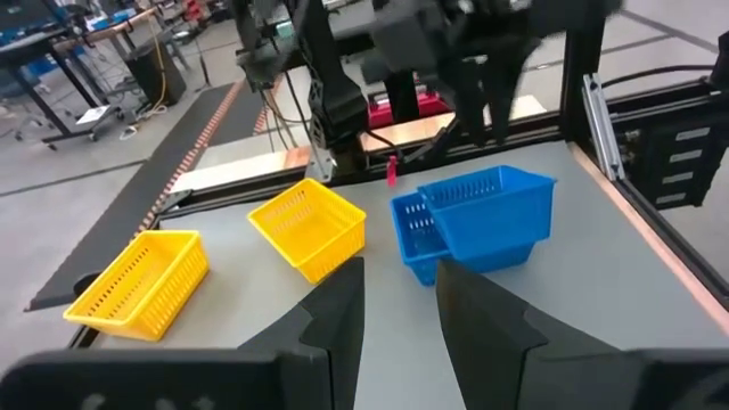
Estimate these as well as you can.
how much to nudge the hand left or right for the top blue basket at pixel column 490, row 216
Round it. Answer: 4 in to the right.
how far in front of the tool tip is the top blue basket at pixel column 490, row 216, along the approach
Round it. Answer: Approximately 10 in.
